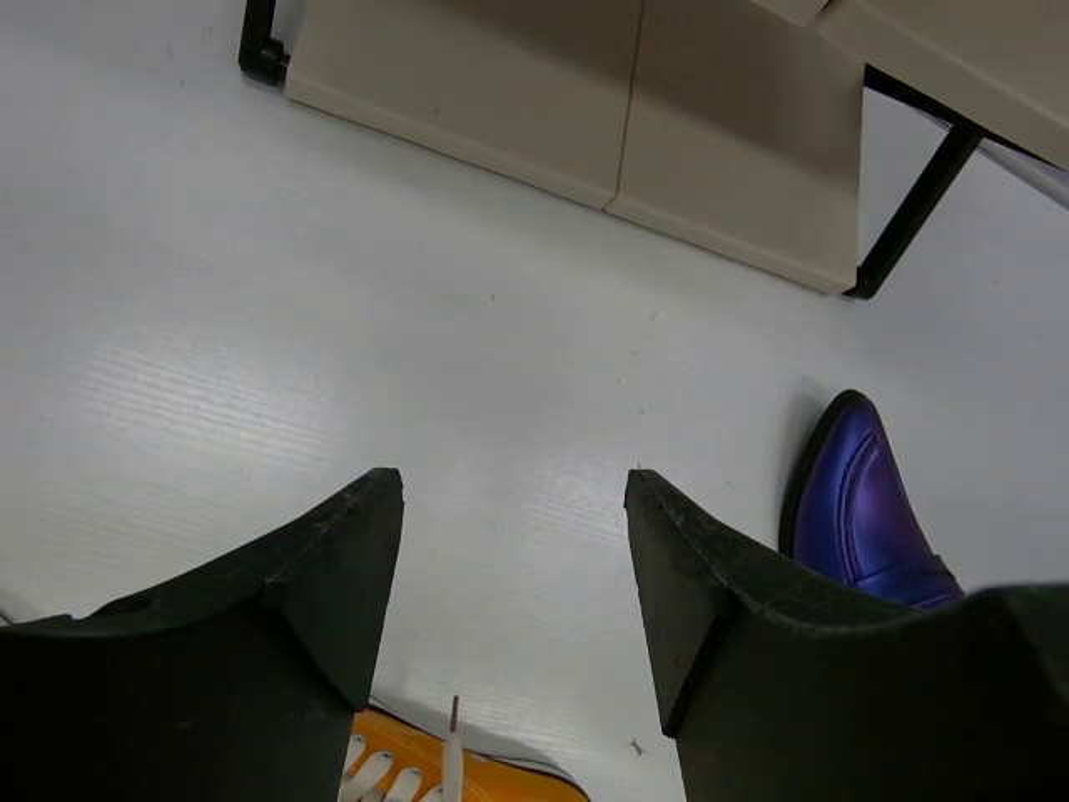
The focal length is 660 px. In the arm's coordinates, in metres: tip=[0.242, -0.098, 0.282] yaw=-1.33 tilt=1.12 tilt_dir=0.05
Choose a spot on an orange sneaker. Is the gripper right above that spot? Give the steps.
Orange sneaker: pixel (398, 761)
Going straight down, the gripper lands at: (360, 518)
Error right in the image: about 0.019 m
Error up in the image: about -0.126 m
Image right, in the arm's axes = (cos(yaw), sin(yaw)) = (cos(-1.33), sin(-1.33)) = (0.238, -0.971)
Image up, in the arm's axes = (-sin(yaw), cos(yaw)) = (0.971, 0.238)
Move = error right * image right + error up * image up = 0.019 * (0.238, -0.971) + (-0.126) * (0.971, 0.238) = (-0.118, -0.048) m
Target = tip + move = (0.242, -0.098) + (-0.118, -0.048) = (0.124, -0.146) m
Length of the move = sqrt((-0.118)^2 + (-0.048)^2) = 0.127 m
Lined up (within 0.02 m)? 0.127 >= 0.02, so no
